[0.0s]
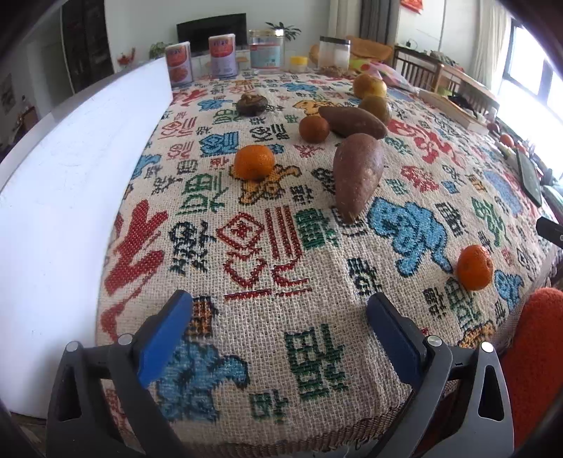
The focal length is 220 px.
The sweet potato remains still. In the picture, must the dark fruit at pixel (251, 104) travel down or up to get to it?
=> Down.
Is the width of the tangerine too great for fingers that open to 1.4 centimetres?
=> Yep.
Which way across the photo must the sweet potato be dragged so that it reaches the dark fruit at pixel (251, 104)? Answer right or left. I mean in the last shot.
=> Left.
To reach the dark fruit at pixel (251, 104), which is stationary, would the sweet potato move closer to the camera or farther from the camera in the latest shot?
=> Farther.
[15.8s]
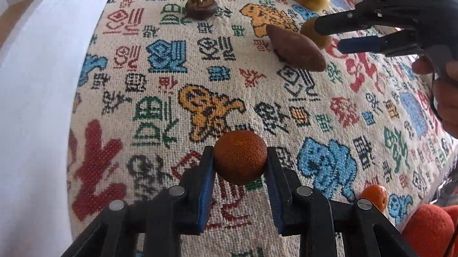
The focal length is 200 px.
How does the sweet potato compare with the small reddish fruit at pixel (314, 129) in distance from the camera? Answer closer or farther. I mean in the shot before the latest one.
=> Closer.
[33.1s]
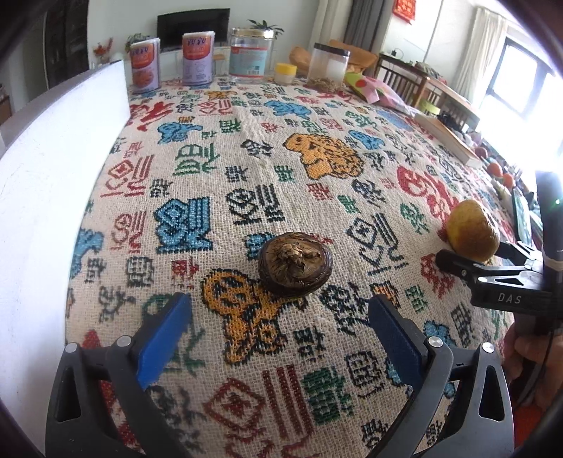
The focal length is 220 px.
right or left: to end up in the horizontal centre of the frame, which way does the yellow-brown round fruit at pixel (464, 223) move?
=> Left.
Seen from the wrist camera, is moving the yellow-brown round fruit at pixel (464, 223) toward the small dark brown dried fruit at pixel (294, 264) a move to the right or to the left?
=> Left.
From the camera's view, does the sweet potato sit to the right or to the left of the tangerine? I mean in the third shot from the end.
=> Right.
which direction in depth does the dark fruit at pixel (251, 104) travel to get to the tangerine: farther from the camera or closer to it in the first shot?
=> Closer.
